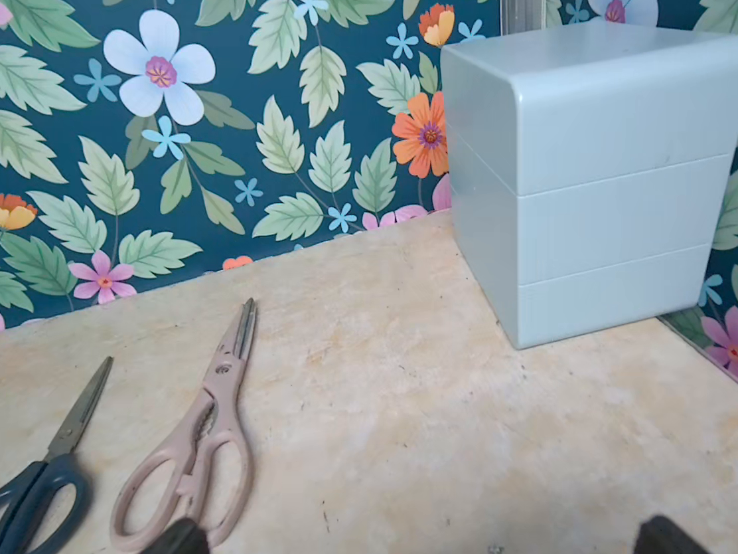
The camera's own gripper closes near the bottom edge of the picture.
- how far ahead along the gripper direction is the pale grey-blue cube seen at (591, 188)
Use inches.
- 7.8 in
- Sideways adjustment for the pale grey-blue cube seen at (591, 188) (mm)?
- 113 mm right
